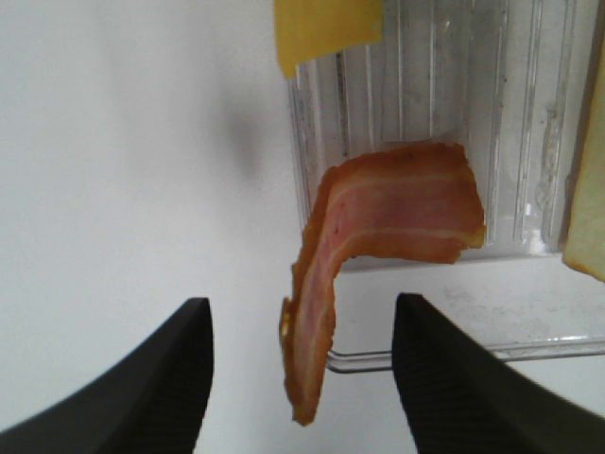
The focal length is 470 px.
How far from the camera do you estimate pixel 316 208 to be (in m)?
0.138

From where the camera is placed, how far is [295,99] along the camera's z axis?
0.169 meters

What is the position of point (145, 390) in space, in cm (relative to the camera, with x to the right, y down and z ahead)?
(-2.5, 3.0, 7.6)

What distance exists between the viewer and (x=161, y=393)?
8.1 cm

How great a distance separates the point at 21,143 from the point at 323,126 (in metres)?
0.113

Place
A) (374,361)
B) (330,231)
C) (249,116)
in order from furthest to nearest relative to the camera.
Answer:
(374,361), (249,116), (330,231)

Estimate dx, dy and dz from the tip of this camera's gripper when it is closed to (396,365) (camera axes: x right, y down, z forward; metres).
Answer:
(0.024, 0.008, -0.003)

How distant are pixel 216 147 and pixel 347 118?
5.0 centimetres

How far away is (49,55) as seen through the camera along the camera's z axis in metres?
0.164

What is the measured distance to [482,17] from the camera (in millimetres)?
158

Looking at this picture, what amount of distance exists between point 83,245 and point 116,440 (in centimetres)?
14.8

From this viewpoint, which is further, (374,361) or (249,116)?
(374,361)

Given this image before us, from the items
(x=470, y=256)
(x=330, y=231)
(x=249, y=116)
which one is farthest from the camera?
(x=470, y=256)

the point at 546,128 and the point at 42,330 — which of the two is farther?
the point at 42,330

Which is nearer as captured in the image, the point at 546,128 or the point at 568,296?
the point at 546,128

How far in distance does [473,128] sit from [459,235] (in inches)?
1.65

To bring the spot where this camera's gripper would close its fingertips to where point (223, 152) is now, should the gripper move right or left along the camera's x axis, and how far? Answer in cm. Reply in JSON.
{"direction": "left", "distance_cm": 2.9}

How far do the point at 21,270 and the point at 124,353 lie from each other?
57 millimetres

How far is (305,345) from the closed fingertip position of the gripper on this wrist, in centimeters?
1.0

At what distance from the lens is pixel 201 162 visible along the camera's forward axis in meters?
0.179

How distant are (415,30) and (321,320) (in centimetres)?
10.1

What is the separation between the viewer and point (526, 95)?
168 mm

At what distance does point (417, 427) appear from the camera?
0.103 meters

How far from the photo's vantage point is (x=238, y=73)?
6.53 inches

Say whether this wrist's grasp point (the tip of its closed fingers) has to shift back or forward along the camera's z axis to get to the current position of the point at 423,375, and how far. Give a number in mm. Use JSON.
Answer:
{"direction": "back", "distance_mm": 23}

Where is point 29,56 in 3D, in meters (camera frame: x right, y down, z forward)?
(-0.094, -0.052, 0.164)

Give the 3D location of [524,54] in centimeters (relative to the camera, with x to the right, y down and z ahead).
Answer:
(7.7, -5.2, 16.2)
